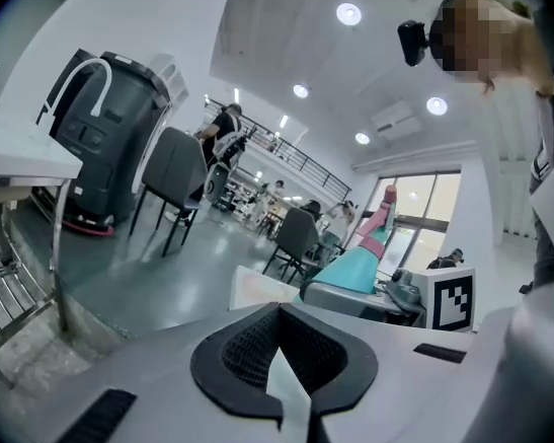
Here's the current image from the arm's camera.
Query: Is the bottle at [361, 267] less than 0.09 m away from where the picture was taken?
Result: no
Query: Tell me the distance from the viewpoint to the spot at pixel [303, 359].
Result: around 0.07 m
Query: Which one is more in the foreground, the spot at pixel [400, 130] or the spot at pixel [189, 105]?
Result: the spot at pixel [189, 105]
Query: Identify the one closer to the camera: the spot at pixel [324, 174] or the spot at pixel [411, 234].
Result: the spot at pixel [411, 234]
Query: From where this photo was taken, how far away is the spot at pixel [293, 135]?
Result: around 5.35 m
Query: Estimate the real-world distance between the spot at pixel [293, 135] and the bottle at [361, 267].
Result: around 6.18 m
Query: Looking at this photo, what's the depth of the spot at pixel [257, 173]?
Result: around 5.30 m
